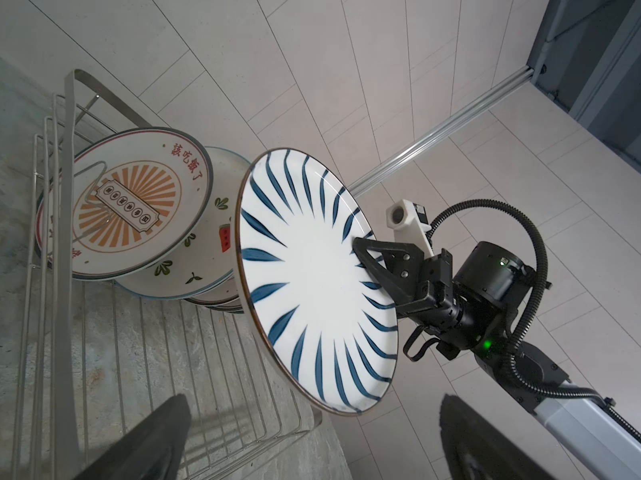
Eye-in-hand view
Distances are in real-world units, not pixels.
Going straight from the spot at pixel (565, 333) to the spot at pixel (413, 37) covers 28.6 inches.
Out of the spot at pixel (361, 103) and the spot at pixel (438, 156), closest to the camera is the spot at pixel (361, 103).
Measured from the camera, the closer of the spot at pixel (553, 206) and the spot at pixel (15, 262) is the spot at pixel (15, 262).
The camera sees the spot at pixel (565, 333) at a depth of 25.0 inches.
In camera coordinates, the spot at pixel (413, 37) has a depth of 24.4 inches.
